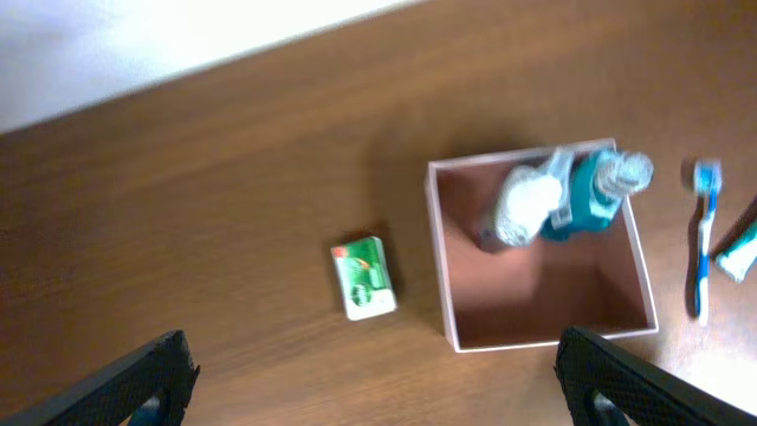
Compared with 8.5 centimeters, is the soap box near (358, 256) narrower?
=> Yes
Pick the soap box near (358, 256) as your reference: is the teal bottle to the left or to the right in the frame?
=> Right
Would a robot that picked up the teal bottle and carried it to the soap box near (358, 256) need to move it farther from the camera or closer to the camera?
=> Farther
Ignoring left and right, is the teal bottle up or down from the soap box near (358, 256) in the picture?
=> Up
